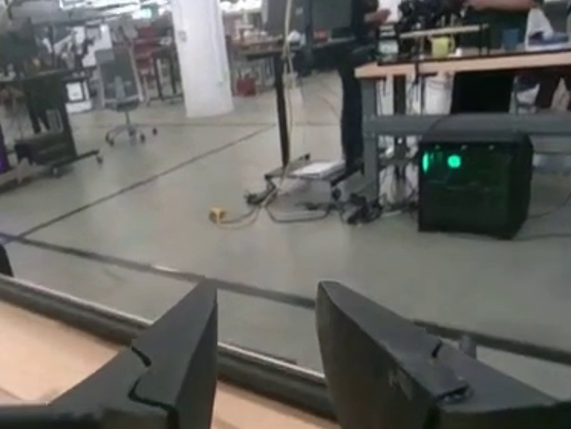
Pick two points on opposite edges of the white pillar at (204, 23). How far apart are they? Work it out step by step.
Actual size: about 52.1 cm
Opposite edges: (175, 28), (221, 21)
Size in pixels = sqrt((221 - 175)^2 + (28 - 21)^2) = 47 px
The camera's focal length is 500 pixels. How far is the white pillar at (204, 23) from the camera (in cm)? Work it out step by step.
Depth = focal length * actual size / size in pixels = 500 * 52.1 / 47 = 554.3 cm
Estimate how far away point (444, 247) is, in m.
2.402
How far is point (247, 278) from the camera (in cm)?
236.8
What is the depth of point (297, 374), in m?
0.385
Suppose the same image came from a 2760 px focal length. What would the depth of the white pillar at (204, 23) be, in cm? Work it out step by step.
Depth = focal length * actual size / size in pixels = 2760 * 52.1 / 47 = 3059.5 cm
